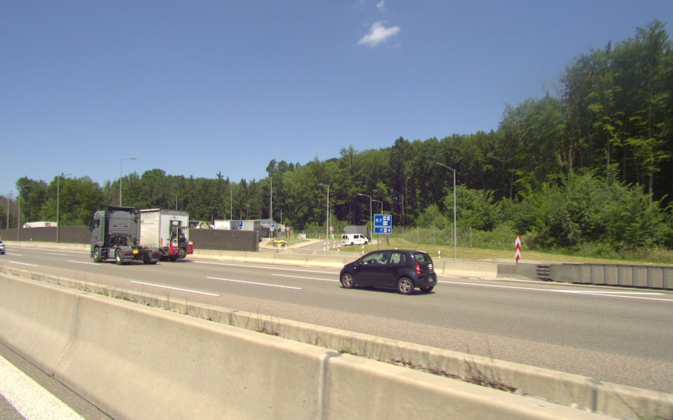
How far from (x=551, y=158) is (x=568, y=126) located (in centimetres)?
532

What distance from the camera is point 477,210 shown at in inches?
2260

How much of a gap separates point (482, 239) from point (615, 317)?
130 feet

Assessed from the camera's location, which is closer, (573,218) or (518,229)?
(573,218)

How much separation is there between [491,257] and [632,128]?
130 ft

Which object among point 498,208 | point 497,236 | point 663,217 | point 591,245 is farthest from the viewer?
point 498,208

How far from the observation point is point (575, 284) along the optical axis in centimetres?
1918

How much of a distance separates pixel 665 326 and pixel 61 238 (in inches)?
3367

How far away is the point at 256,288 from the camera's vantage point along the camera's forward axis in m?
15.6

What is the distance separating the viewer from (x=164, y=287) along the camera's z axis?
14810 mm

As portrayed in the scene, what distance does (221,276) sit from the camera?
21.1 m

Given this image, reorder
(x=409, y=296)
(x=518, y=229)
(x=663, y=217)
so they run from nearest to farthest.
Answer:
(x=409, y=296) → (x=663, y=217) → (x=518, y=229)

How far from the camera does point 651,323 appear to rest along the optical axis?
9917 mm

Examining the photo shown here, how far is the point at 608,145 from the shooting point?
62.3m

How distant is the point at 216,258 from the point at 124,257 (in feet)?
38.4

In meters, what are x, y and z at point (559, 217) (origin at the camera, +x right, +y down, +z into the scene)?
(21.81, 0.75, 42.53)

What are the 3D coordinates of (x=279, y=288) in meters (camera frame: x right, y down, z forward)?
(-2.15, 2.84, 15.57)

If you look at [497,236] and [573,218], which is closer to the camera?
[573,218]

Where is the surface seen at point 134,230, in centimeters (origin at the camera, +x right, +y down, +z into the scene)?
(-1370, 133, 2812)

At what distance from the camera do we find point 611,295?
52.2 feet

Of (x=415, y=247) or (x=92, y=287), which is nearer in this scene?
(x=92, y=287)

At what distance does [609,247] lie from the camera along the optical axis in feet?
127

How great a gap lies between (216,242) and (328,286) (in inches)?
1336
